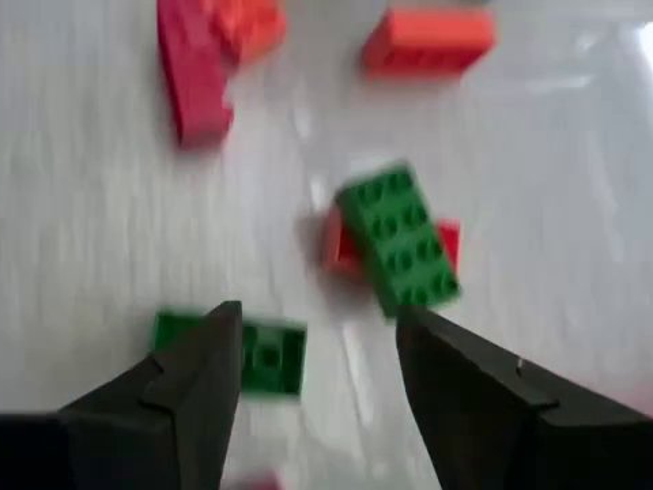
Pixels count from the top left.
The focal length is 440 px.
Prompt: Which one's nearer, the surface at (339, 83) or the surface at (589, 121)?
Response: surface at (339, 83)

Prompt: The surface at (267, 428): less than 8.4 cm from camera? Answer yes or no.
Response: No

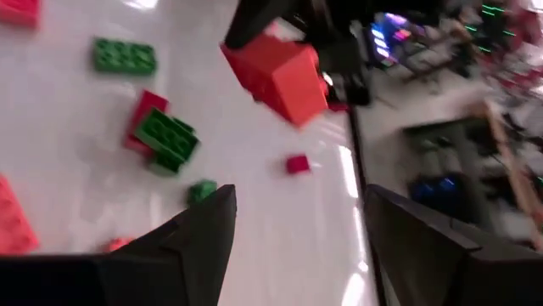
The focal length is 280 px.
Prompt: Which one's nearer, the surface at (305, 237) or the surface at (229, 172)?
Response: surface at (229, 172)

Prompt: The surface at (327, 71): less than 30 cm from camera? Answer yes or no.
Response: Yes

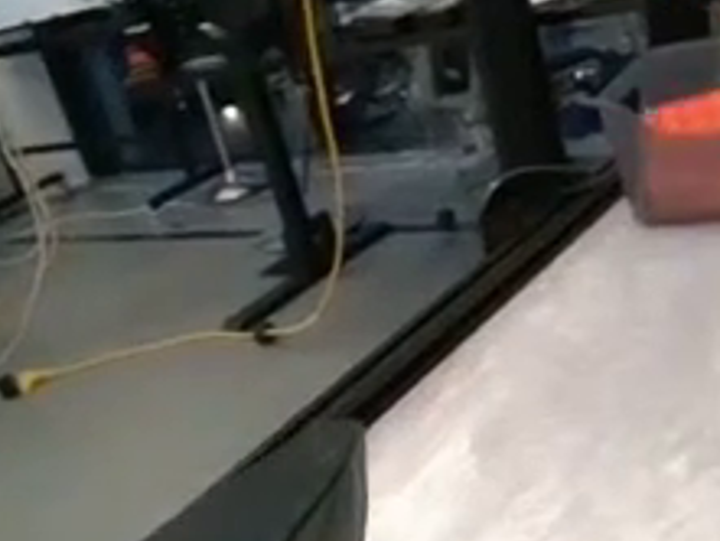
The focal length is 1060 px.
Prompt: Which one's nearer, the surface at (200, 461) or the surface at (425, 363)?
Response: surface at (425, 363)

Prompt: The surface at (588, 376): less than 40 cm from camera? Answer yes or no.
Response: No

